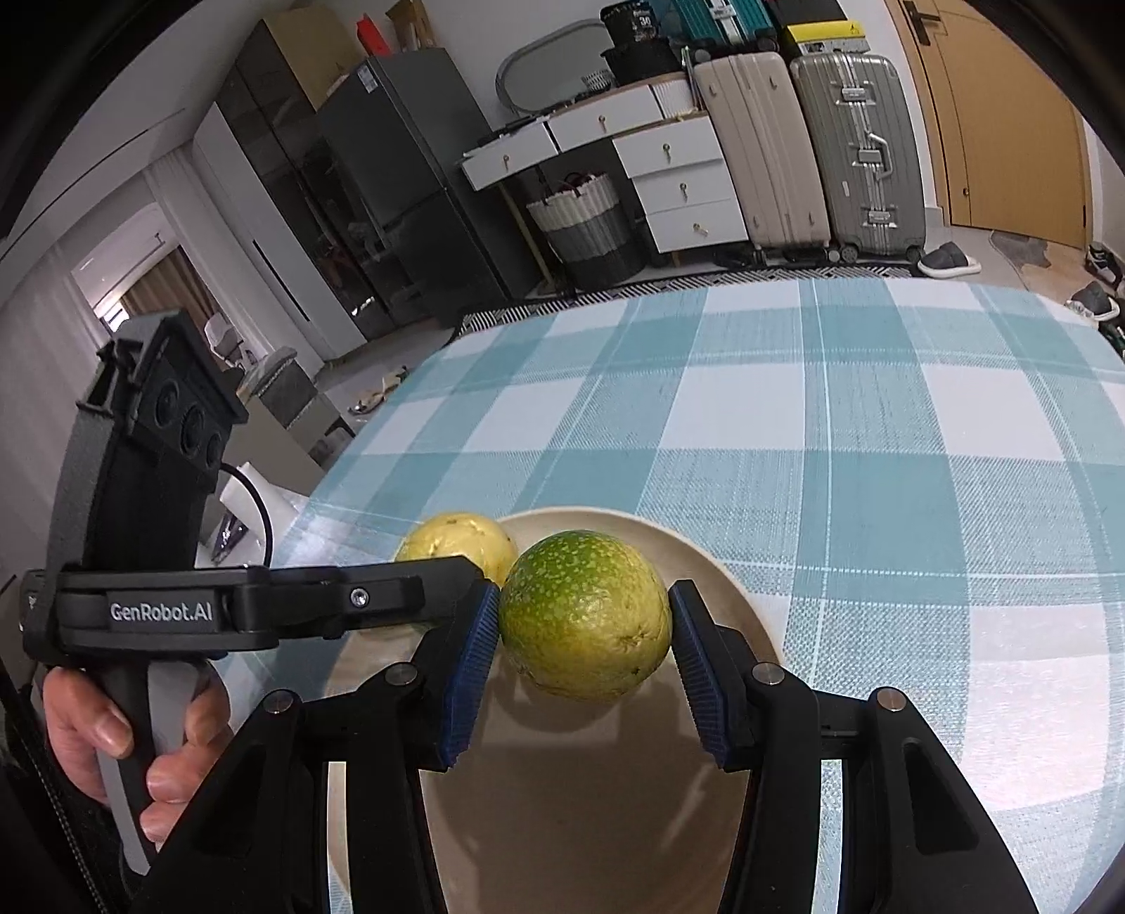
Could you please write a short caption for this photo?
A hand-held gripper holds a round fruit above a plate on a checked tablecloth.
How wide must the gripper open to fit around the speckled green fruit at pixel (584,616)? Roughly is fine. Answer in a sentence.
The estimated width of the speckled green fruit at pixel (584,616) is 45 millimeters.
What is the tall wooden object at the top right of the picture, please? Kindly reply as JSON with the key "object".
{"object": "door"}
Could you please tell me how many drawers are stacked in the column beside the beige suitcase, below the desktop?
There are three drawers stacked in that column.
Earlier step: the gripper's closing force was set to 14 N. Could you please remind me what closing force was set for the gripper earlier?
The gripper's closing force was set to 14 N.
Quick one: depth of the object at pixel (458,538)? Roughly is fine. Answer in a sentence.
The camera's distance to the object at pixel (458,538) comes out to 143 millimeters.
